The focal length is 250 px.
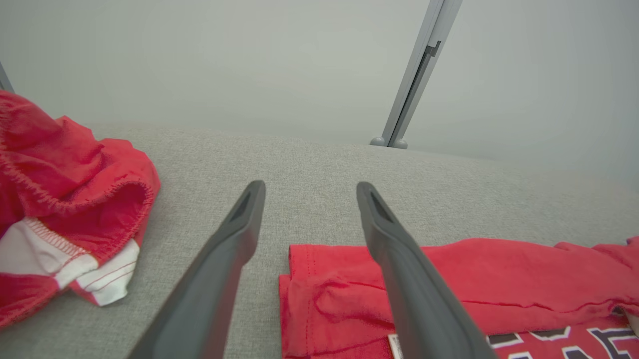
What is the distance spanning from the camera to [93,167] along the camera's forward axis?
19.2cm

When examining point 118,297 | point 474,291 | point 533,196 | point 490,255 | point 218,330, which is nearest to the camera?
point 218,330

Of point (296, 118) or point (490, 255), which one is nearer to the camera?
point (490, 255)

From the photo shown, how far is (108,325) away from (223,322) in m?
0.140

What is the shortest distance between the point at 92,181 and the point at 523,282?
36.5 centimetres

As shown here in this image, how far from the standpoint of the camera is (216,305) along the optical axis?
60mm

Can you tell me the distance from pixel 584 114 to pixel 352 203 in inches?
33.81

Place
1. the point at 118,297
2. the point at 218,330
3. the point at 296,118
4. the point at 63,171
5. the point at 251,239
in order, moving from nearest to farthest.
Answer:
the point at 218,330 < the point at 251,239 < the point at 118,297 < the point at 63,171 < the point at 296,118

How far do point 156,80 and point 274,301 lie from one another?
623 mm

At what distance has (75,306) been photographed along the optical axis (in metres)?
0.145

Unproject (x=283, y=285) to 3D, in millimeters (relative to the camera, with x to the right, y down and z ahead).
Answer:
(-24, 79, 171)

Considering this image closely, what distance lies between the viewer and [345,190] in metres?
0.276

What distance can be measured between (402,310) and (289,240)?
0.154 metres

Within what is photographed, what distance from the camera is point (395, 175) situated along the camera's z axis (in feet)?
1.046

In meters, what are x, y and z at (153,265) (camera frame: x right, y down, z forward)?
(-0.119, 0.067, 0.174)

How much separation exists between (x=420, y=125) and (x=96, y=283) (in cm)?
71.3

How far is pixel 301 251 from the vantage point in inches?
7.52

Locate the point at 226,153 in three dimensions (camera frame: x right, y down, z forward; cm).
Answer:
(-11.4, -2.5, 30.7)

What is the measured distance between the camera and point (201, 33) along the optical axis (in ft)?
1.702

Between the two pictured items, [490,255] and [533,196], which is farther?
[533,196]

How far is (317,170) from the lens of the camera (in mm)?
302

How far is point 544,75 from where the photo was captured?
597 mm

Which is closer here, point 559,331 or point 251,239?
point 251,239
